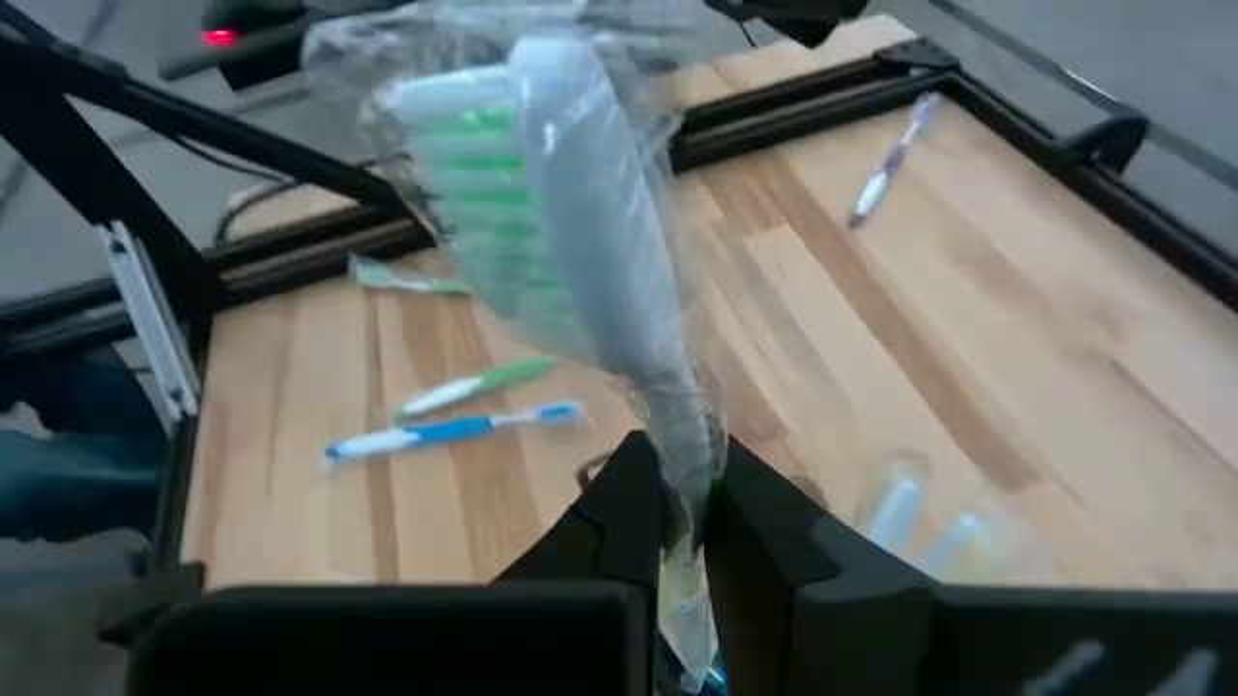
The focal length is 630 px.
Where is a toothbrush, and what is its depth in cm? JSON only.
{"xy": [565, 412], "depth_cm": 43.3}
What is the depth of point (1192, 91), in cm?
193.9
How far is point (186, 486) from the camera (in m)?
0.440
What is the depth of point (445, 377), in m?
0.472
